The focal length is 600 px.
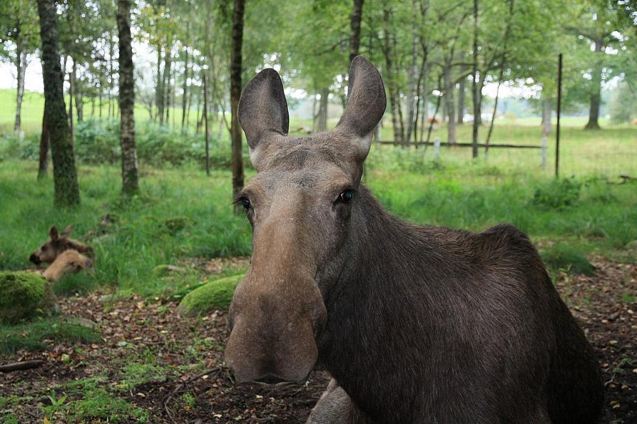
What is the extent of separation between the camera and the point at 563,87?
37.2m

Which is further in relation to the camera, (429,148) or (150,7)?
(429,148)

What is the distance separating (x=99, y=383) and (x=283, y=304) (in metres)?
3.17

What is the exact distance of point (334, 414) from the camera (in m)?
3.71

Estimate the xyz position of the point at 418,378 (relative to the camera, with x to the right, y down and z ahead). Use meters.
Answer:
(0.48, 0.80, 2.85)

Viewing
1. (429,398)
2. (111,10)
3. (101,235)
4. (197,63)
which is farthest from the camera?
(197,63)

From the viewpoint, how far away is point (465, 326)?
2.95 metres

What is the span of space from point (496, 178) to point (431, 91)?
99.2 ft

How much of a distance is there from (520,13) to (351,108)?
23.5m

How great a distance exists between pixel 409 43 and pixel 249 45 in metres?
9.21

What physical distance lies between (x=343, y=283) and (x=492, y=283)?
0.94m

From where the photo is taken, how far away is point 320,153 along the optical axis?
270 cm

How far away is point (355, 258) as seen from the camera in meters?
2.76

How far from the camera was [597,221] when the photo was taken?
9.65 meters

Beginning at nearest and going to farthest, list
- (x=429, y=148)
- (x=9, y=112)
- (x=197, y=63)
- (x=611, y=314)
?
(x=611, y=314) → (x=429, y=148) → (x=197, y=63) → (x=9, y=112)

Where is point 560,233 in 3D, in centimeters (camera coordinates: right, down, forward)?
(389, 35, 958)

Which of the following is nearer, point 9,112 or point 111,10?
point 111,10

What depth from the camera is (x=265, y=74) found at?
11.0 ft

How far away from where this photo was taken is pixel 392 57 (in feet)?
94.0

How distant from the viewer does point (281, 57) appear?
36.0 m

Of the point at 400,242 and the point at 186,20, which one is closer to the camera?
the point at 400,242

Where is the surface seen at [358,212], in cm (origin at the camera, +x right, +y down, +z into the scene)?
(19, 0, 284)

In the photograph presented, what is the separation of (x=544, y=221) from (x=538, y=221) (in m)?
0.09
